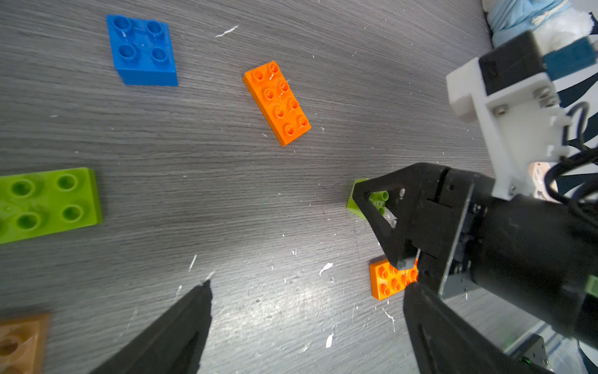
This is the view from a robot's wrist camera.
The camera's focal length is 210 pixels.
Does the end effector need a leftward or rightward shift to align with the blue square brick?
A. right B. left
B. left
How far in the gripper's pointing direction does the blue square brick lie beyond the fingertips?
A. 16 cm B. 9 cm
B. 9 cm
